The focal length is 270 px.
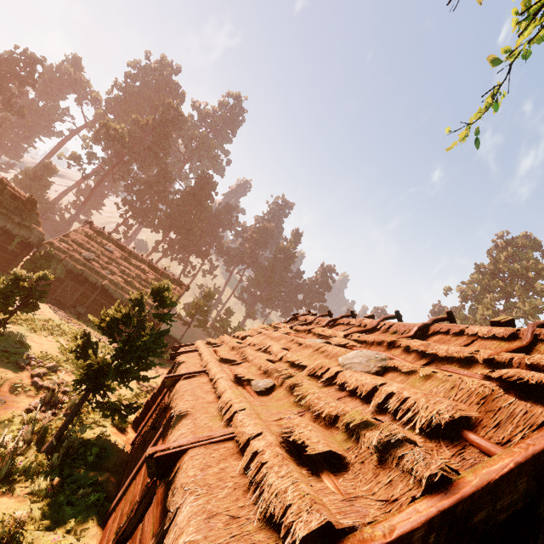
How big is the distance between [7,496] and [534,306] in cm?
6396

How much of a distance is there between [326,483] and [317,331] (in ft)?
22.5

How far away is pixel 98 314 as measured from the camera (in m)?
25.2

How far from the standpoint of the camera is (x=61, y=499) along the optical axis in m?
6.62

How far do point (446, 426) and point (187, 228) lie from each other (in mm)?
55841

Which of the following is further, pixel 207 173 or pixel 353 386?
pixel 207 173

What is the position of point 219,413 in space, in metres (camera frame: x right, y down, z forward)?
(-0.84, 2.28, 4.38)

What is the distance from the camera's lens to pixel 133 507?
4938mm

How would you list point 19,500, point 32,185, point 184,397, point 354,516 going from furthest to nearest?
1. point 32,185
2. point 19,500
3. point 184,397
4. point 354,516

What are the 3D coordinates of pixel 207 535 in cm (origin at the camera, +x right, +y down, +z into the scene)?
(-50, 206, 212)

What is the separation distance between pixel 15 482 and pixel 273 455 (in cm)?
817

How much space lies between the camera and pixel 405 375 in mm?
4230

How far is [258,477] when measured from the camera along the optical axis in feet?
8.36

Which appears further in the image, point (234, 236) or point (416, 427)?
point (234, 236)

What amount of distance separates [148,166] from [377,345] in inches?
2378

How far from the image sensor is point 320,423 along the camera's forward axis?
3.53 metres

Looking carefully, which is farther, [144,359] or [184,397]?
[144,359]

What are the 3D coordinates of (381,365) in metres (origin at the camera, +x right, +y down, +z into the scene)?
(1.84, 1.59, 4.59)

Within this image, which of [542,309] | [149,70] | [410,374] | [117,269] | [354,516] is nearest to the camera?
[354,516]

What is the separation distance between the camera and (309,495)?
2133mm

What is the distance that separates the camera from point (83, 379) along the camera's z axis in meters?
7.75

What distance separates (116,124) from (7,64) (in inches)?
685

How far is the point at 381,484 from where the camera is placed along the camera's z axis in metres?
2.33
